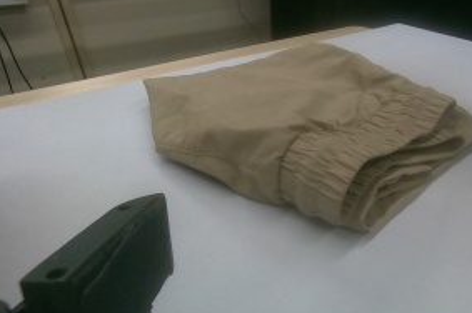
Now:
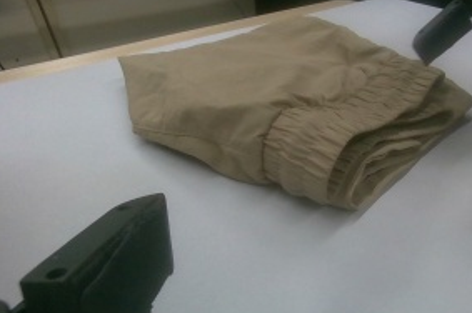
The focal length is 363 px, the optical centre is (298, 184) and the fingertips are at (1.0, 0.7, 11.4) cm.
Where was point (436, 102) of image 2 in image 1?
[447, 128]
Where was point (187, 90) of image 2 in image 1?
[208, 113]
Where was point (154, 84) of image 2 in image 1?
[177, 106]
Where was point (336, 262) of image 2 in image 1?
[348, 281]
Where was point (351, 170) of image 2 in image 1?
[364, 193]
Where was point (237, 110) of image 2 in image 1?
[256, 133]
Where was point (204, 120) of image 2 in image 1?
[224, 141]
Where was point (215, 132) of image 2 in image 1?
[235, 153]
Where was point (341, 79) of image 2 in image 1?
[355, 104]
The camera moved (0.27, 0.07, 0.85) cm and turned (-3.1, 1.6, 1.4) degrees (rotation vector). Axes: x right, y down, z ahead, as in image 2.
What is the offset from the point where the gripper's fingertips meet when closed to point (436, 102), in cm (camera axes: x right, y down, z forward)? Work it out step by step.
Same point in image 1: (447, 128)
Lens distortion: small
With the camera's turn undone = (447, 128) rotated by (3.1, -1.6, -1.4) degrees = (435, 105)
Parallax in y = 105 - 102 = 3 px, too small to triangulate
Depth by eye: about 28.1 cm
Right of the camera = (x - centre x) * depth / focal length = (436 - 298) * 28.1 / 363 = 10.7 cm
Down from the camera = (y - centre y) * depth / focal length = (102 - 184) * 28.1 / 363 = -6.3 cm
Offset = (right, down, depth) - fingertips = (10.7, -6.3, 28.1) - (1.0, 0.7, 11.4) = (9.7, -7.0, 16.7) cm
Would closing now pinch that exact spot? no
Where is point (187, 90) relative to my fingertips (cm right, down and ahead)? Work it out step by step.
Same point in image 1: (208, 113)
Lens distortion: small
With the camera's turn undone = (208, 113) rotated by (3.1, -1.6, -1.4) degrees = (194, 94)
Parallax in x = 194 - 187 = 7 px, too small to triangulate
Depth by eye: about 27.2 cm
Right of the camera = (x - centre x) * depth / focal length = (187 - 298) * 27.2 / 363 = -8.3 cm
Down from the camera = (y - centre y) * depth / focal length = (90 - 184) * 27.2 / 363 = -7.0 cm
Offset = (right, down, depth) - fingertips = (-8.3, -7.0, 27.2) - (1.0, 0.7, 11.4) = (-9.3, -7.7, 15.8) cm
Would closing now pinch that exact spot? no
